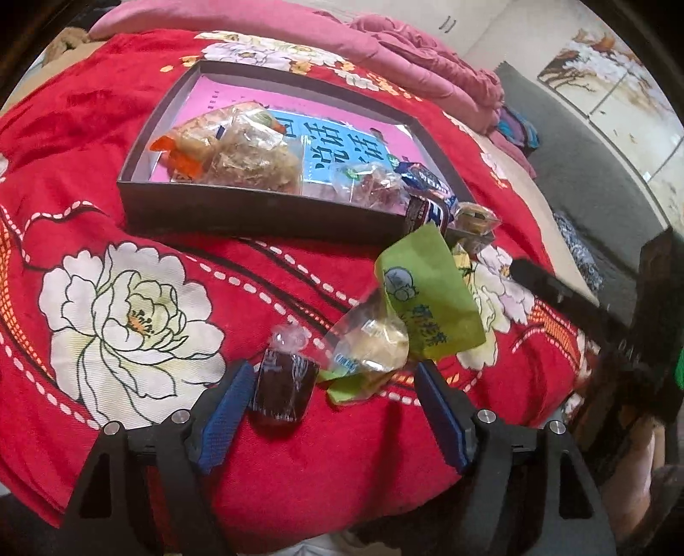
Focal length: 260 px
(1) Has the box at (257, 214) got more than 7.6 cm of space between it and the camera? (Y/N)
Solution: Y
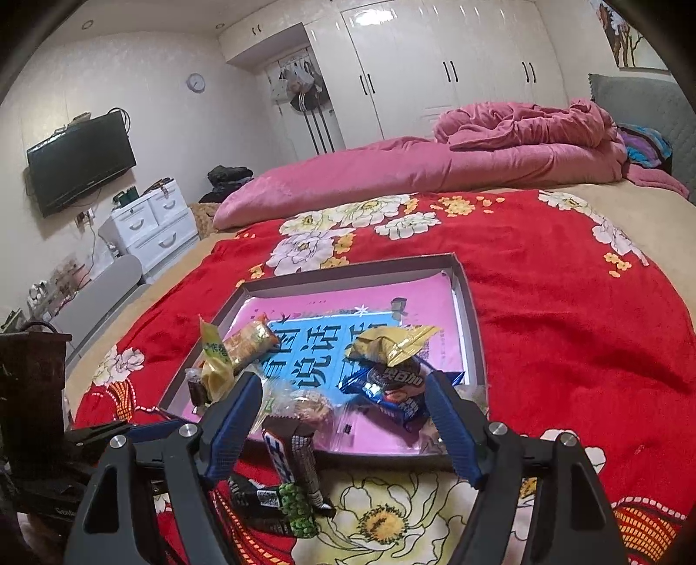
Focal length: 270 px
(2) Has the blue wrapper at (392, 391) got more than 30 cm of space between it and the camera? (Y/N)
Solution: N
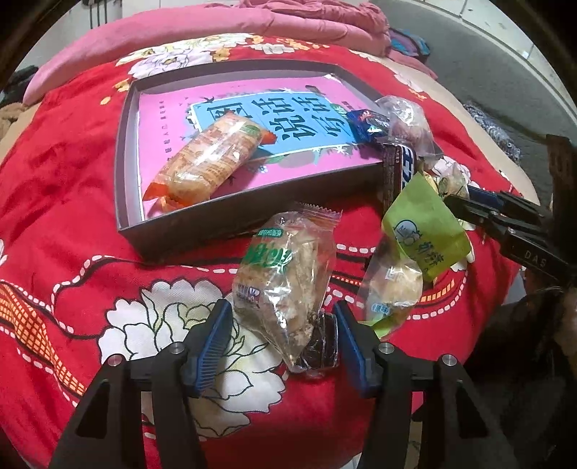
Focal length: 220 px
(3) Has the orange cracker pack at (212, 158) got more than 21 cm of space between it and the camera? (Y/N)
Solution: N
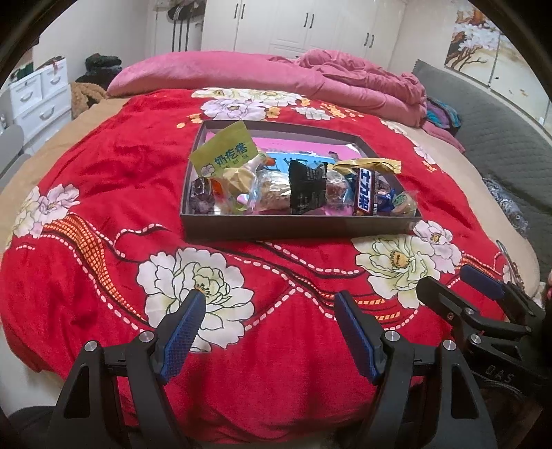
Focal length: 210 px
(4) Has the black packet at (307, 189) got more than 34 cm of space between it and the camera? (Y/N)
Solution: N
